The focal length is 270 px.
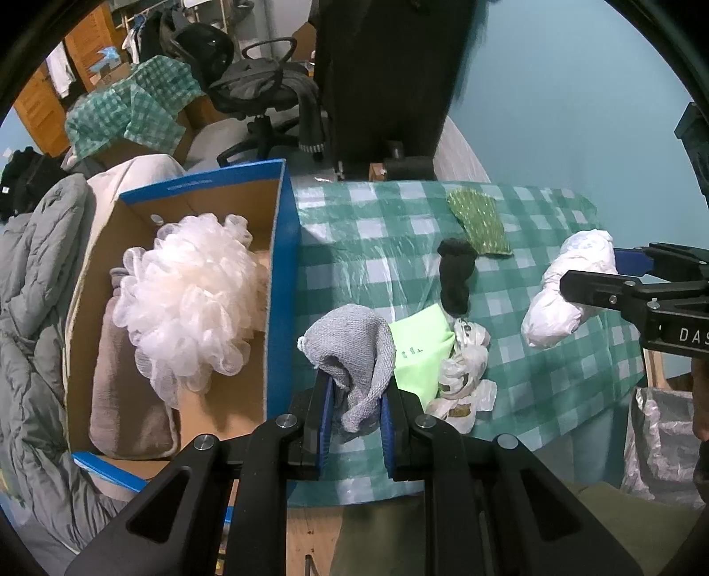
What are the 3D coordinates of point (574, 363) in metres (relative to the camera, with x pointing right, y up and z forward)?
(0.308, -0.090, 0.277)

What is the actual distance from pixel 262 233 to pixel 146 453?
0.30 m

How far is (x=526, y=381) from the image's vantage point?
27.1cm

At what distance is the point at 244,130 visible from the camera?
1456 mm

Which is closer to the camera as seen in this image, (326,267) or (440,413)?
(440,413)

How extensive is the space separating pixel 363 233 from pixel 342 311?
237 mm

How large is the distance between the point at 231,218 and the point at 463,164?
98.2cm

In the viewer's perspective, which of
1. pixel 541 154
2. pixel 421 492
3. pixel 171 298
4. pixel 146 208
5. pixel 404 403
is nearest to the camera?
pixel 404 403

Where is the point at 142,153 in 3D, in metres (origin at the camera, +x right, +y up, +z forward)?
(-1.159, 0.805, 1.003)

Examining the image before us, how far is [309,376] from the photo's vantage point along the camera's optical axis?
274mm

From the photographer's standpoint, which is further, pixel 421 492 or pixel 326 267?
pixel 326 267

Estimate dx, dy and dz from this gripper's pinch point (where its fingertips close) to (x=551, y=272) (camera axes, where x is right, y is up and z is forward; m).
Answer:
(0.126, 0.052, 0.008)

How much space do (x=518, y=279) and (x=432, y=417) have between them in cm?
31.7

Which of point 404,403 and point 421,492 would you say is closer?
point 404,403

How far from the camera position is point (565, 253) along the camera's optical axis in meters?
0.14

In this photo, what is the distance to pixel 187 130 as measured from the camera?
1358mm

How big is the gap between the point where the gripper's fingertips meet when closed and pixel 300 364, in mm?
161

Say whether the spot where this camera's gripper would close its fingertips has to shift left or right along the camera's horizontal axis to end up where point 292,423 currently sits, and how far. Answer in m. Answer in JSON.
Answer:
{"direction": "left", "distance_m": 0.019}

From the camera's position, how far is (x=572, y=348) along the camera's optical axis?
28.5 centimetres

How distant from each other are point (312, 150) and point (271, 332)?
125.5 cm

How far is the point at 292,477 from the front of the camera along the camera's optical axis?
0.220ft

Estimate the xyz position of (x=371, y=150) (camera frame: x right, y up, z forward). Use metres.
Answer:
(0.083, 0.675, 1.113)

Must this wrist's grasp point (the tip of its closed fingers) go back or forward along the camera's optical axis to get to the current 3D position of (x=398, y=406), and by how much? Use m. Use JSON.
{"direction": "back", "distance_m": 0.041}

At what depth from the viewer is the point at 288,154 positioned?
134.4cm

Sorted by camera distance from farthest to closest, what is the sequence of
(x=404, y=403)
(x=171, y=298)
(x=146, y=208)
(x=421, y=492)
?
(x=146, y=208) > (x=421, y=492) > (x=171, y=298) > (x=404, y=403)

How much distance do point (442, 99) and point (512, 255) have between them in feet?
2.96

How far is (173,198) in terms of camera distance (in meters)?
0.25
